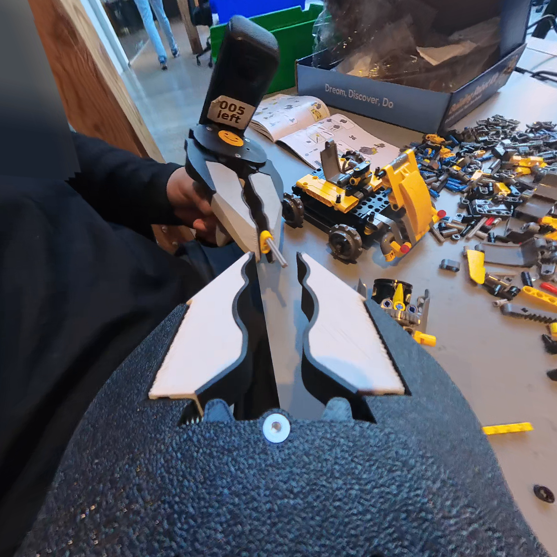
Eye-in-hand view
point [514, 492] depth value	5.4 inches
distance camera to the dark cardboard box at pixel [392, 93]	14.7 inches
distant one of the open instruction booklet at pixel [313, 126], point [119, 220]	the open instruction booklet at pixel [313, 126]
point [441, 43] z distance from camera	15.5 inches
deeper object, point [494, 282] vs point [522, 405]	point [494, 282]
point [419, 151] camera depth	13.3 inches
distance from the dark cardboard box at pixel [392, 93] to the open instruction booklet at pixel [313, 126]	5.1 inches
d(point [119, 220], point [494, 319])	17.3 inches
